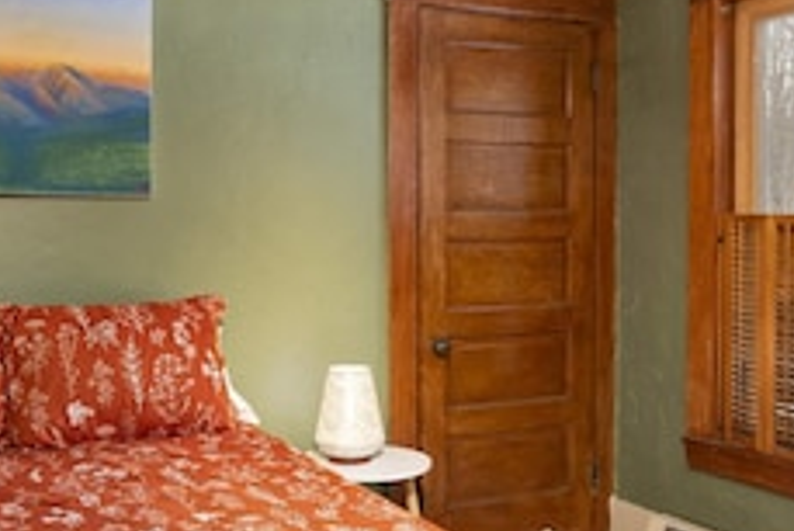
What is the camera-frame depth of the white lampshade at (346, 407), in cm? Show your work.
Edges: (350, 363), (350, 462)
True size parallel to the image plane ≈ 32.9 cm
Size in pixels = 462 - 363 = 99 px
Focal length ≈ 1000 px
Distance = focal length * true size / size in pixels = 1000 * 32.9 / 99 = 332.3 cm
